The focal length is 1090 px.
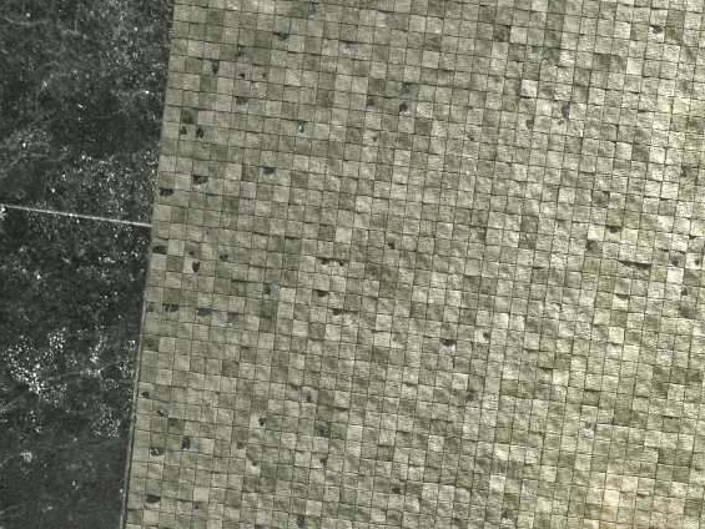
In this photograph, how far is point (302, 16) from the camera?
1324mm

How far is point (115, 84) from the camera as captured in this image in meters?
1.37

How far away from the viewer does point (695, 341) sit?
4.28ft

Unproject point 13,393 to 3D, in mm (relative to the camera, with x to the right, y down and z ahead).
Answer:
(-424, 162, 1430)

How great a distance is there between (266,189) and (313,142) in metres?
0.08

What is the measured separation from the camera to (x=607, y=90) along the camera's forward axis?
1285mm

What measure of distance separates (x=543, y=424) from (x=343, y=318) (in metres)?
0.28

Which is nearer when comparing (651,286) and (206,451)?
(651,286)

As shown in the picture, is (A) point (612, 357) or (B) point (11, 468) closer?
(A) point (612, 357)

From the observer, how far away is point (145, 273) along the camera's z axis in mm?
1390

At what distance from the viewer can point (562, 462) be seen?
1345mm

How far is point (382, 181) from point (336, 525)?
44 cm

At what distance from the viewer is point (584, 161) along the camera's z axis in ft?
4.26

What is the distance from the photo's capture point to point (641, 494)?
134 cm

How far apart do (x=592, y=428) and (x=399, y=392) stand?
9.6 inches

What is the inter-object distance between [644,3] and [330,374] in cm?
60

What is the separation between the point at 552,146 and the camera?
4.27 feet

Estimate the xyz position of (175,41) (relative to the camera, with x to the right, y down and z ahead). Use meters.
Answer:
(-0.21, -0.27, 1.35)

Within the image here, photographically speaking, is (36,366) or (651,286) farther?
(36,366)

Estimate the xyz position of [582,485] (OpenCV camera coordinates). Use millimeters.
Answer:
(286, 276, 1344)

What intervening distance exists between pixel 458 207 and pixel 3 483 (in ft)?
2.22
